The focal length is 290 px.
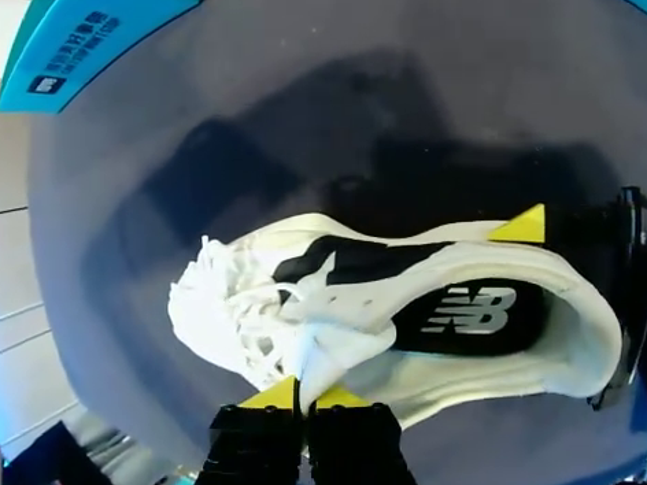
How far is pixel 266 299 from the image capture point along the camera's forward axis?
148 mm

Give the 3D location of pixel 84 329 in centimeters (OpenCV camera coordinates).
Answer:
(-41.8, 14.4, 36.2)

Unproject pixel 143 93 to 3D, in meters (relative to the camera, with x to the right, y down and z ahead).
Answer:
(-0.196, -0.172, 0.247)

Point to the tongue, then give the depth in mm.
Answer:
(314, 343), 100 mm

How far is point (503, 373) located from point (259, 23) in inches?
12.33

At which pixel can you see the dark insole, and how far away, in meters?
[474, 318], 0.154 meters

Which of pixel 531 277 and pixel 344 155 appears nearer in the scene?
pixel 531 277

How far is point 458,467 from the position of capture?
206mm

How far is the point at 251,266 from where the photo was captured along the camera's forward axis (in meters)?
0.169

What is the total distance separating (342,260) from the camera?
0.450 feet

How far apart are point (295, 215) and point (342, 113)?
8.5cm

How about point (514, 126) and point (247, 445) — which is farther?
point (514, 126)

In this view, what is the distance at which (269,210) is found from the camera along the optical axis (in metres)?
0.224

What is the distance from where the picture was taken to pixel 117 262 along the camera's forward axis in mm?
295

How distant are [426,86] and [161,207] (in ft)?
0.855

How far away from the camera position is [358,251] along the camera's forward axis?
14.0 centimetres

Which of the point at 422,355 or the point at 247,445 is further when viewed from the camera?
the point at 422,355

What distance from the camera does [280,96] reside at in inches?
8.15

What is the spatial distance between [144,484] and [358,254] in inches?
43.17
